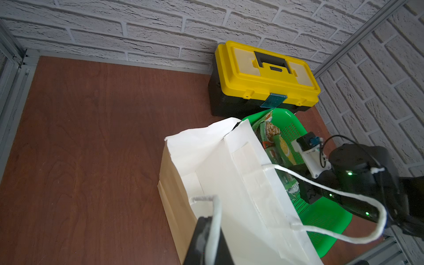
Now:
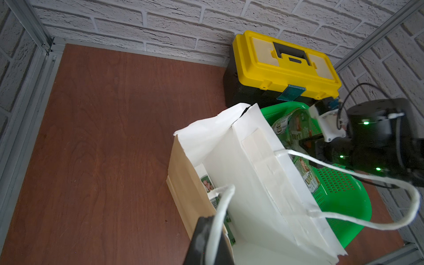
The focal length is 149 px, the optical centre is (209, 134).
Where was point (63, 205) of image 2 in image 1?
[39, 231]
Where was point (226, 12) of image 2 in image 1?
[208, 22]
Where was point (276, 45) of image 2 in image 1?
[257, 54]
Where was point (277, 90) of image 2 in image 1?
[260, 99]
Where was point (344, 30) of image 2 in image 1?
[322, 37]
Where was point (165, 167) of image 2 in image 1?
[150, 181]
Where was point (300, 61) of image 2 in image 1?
[281, 70]
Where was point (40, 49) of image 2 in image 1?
[11, 61]
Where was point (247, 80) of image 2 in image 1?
[229, 90]
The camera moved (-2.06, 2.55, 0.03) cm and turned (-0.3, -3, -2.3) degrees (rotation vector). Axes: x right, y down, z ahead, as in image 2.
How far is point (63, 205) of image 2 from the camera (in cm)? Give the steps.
Same point in image 1: (39, 231)
Lens distortion: small, but non-square pixels can throw off triangulation
Estimated depth ≈ 31.0 cm
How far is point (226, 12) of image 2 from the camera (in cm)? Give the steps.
Same point in image 1: (208, 22)
Lens distortion: small, but non-square pixels can throw off triangulation
Estimated depth ≈ 48.4 cm
